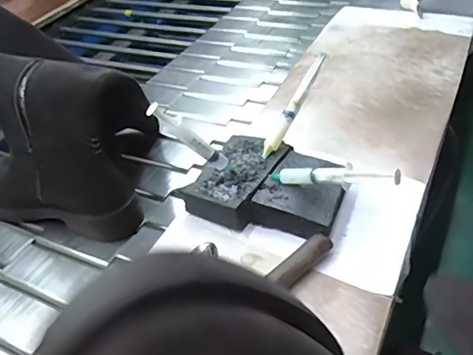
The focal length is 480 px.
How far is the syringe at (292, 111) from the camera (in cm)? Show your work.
Endpoints: (320, 54), (263, 158)
True size ≈ 14.2 cm
Size in the image = √((320 - 263)² + (158 - 54)²) = 119 px
Distance = focal length × true size / size in the image = 480 × 14.2 / 119 = 57.3 cm
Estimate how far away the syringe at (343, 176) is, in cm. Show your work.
Endpoints: (269, 175), (401, 174)
True size ≈ 13.5 cm
Size in the image = √((401 - 269)² + (175 - 174)²) = 132 px
Distance = focal length × true size / size in the image = 480 × 13.5 / 132 = 49.1 cm
